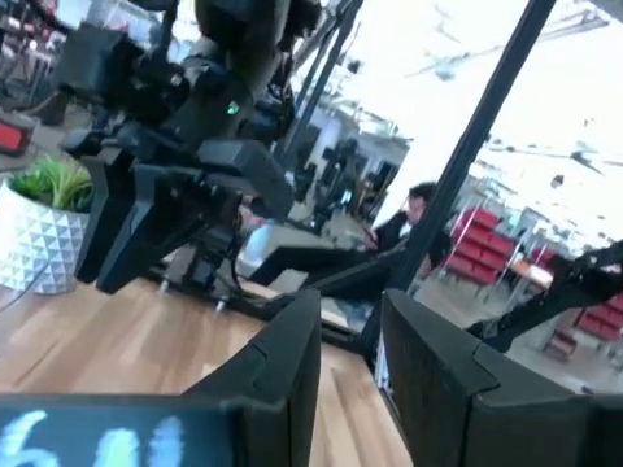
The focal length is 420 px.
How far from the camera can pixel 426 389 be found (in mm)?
78

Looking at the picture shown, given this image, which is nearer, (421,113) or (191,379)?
(191,379)

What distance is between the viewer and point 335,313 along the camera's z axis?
3.129 ft

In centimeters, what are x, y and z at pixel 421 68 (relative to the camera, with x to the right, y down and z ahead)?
(127.3, -191.9, 485.9)

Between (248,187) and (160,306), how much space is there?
0.536m

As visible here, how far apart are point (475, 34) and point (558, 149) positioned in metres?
1.596

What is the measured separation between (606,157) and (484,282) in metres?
1.895

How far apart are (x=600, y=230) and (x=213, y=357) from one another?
208.51 inches

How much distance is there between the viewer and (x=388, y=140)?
4898 mm

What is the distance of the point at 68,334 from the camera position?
1.729ft

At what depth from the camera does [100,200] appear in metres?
0.266

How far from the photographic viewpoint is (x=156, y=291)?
73.9 centimetres

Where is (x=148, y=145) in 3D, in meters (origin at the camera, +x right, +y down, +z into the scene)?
(-0.099, -0.053, 0.257)

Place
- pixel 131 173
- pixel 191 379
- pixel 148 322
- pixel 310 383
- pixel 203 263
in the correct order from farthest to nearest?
pixel 203 263 > pixel 148 322 > pixel 191 379 > pixel 131 173 > pixel 310 383

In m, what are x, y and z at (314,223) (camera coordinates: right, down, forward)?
(0.016, -0.046, 2.020)

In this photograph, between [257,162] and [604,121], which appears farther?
[604,121]

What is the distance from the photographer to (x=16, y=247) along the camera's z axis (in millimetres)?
546

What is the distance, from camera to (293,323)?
8.3 cm

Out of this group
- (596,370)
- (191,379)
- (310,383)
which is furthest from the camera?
(596,370)

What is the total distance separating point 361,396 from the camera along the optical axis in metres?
0.700

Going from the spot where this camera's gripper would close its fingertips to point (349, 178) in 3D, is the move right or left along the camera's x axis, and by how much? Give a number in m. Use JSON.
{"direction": "right", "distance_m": 0.163}

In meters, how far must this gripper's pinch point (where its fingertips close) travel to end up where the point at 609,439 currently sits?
0.074

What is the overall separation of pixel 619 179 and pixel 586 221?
55.2cm

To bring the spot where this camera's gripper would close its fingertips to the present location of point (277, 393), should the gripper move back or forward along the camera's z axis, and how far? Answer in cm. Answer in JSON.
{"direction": "back", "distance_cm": 5.2}

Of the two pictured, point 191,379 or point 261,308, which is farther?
point 261,308

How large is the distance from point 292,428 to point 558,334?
19.069 feet

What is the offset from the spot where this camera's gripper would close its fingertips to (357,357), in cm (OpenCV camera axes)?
(8.1, 23.0, 73.6)
